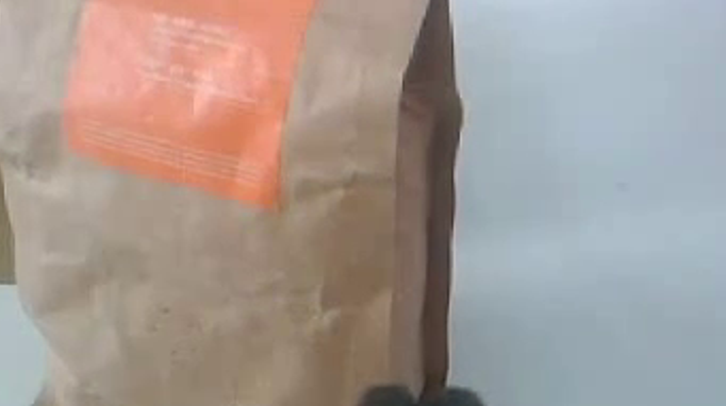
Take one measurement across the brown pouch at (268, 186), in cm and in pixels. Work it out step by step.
Physical span ≈ 13.5 cm
Opposite edges: (2, 172), (452, 196)
Span in the image = √((452 − 2)² + (196 − 172)²) = 451 px
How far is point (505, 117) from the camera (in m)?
0.493
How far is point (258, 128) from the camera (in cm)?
26.2
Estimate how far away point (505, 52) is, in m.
0.547
